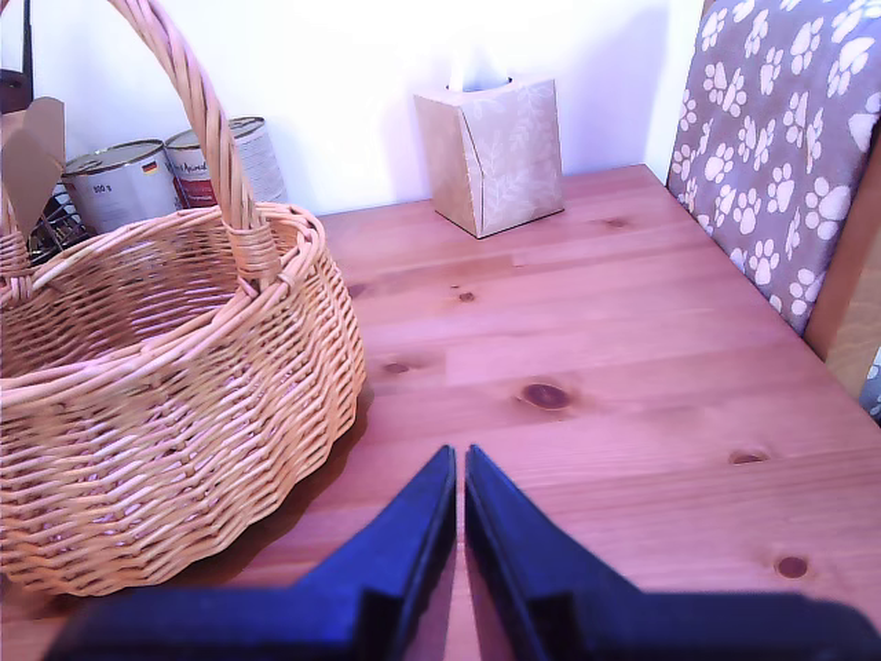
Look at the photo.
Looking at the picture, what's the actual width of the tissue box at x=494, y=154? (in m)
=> 0.135 meters
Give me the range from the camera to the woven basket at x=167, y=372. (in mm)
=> 240 millimeters
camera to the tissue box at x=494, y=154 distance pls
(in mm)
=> 560 millimeters
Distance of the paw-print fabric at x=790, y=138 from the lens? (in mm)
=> 401 millimeters
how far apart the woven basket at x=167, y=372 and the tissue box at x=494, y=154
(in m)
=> 0.394 meters
